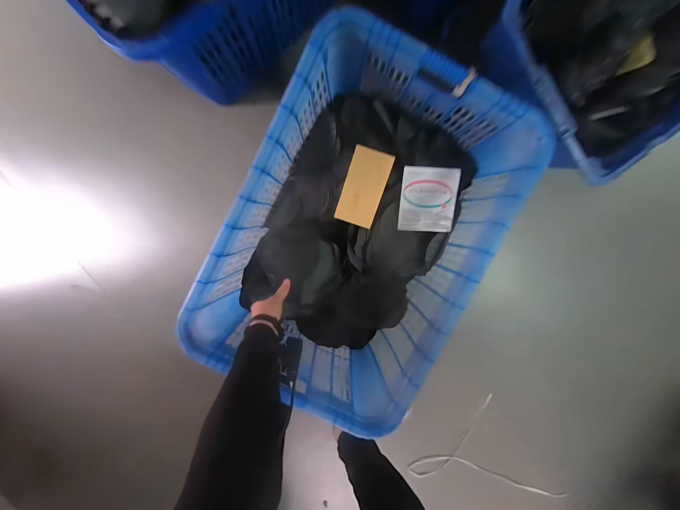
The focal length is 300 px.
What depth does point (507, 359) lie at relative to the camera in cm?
171.0

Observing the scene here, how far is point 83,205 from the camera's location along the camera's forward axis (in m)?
1.583

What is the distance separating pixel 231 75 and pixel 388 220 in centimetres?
56.4

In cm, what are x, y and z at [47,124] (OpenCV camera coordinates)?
(-137.0, -61.3, 141.7)

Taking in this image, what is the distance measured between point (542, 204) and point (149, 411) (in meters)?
2.307

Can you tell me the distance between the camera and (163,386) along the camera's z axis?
1.647 m

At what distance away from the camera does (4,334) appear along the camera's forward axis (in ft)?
4.300

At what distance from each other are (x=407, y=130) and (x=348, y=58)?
0.212 metres

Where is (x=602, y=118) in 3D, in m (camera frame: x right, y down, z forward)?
(0.561, -0.292, 0.644)

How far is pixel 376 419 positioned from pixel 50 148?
6.163 ft

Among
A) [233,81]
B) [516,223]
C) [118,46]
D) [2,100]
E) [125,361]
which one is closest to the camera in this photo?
[118,46]

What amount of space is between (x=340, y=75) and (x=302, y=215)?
34.6cm

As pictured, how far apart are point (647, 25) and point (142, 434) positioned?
94.18 inches

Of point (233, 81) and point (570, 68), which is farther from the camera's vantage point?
point (233, 81)

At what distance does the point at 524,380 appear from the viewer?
1683 mm

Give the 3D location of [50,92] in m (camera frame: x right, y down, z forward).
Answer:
(-1.283, -0.719, 1.337)

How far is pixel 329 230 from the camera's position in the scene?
840mm

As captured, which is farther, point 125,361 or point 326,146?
point 125,361

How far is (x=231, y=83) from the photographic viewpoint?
830 mm

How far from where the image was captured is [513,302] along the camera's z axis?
167.3cm

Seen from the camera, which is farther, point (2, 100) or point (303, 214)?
point (2, 100)

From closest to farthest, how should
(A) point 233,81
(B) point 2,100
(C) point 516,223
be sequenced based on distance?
(A) point 233,81 < (B) point 2,100 < (C) point 516,223

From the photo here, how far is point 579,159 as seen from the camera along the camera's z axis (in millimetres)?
635
